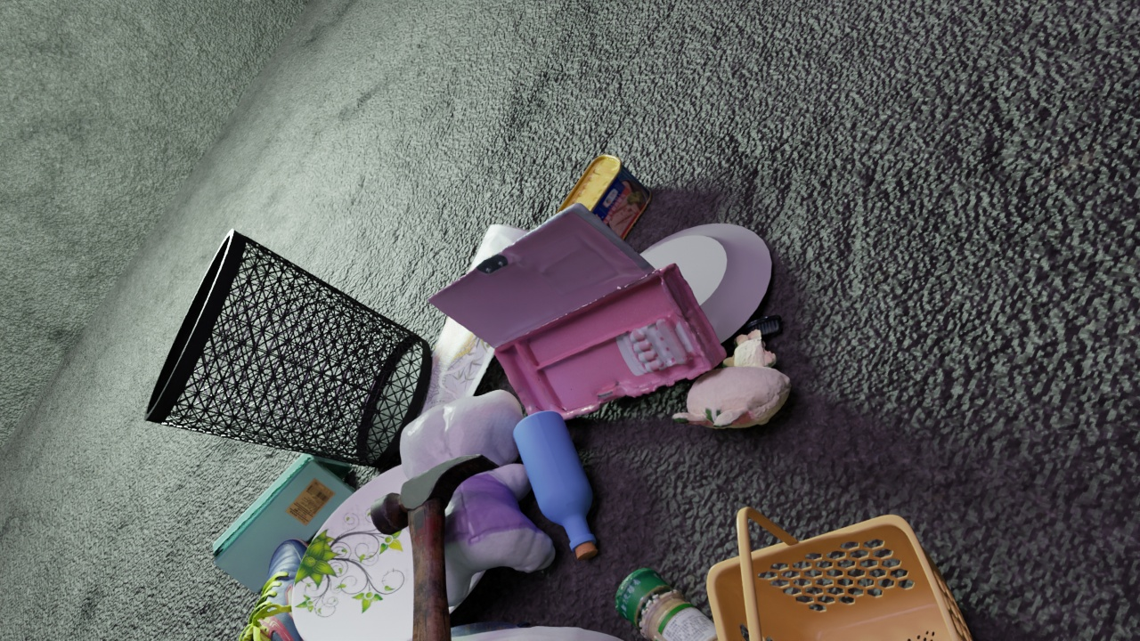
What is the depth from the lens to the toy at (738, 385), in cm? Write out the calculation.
Edge pixels: (760, 331), (675, 420)
Real span across the line of sight ≈ 9.6 cm
Apparent span = √((760 − 675)² + (420 − 331)²) = 123 px
Focal length ≈ 820 px
Depth = focal length × real span / apparent span = 820 × 9.6 / 123 = 64.0 cm
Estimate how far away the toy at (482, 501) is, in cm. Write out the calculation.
Edge pixels: (466, 396), (527, 572)
Real span across the line of sight ≈ 17.2 cm
Apparent span = √((527 − 466)² + (572 − 396)²) = 186 px
Depth = focal length × real span / apparent span = 820 × 17.2 / 186 = 75.8 cm
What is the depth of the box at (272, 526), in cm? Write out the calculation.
Edge pixels: (338, 463), (229, 575)
Real span across the line of sight ≈ 18.7 cm
Apparent span = √((338 − 229)² + (575 − 463)²) = 156 px
Depth = focal length × real span / apparent span = 820 × 18.7 / 156 = 98.3 cm
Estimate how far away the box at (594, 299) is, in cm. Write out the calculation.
Edge pixels: (505, 373), (677, 265)
Real span across the line of sight ≈ 17.3 cm
Apparent span = √((677 − 505)² + (373 − 265)²) = 203 px
Depth = focal length × real span / apparent span = 820 × 17.3 / 203 = 69.9 cm
